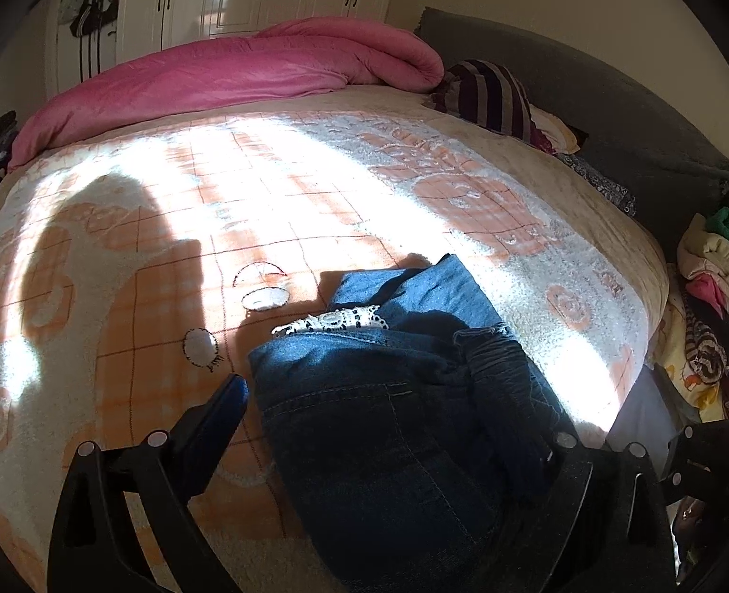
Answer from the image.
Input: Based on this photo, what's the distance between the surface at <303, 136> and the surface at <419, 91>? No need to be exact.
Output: A string stretched from the surface at <303, 136> to the surface at <419, 91> would measure 90cm.
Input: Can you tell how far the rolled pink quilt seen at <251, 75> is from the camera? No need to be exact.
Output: In camera coordinates, the rolled pink quilt seen at <251, 75> has a depth of 53cm.
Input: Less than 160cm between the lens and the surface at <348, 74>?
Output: Yep.
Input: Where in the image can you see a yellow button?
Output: I can't see the yellow button here.
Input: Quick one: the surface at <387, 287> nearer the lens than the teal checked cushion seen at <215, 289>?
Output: I can't find the teal checked cushion in this picture.
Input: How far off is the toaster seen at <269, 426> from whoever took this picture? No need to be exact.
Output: I don't see the toaster anywhere in the frame.
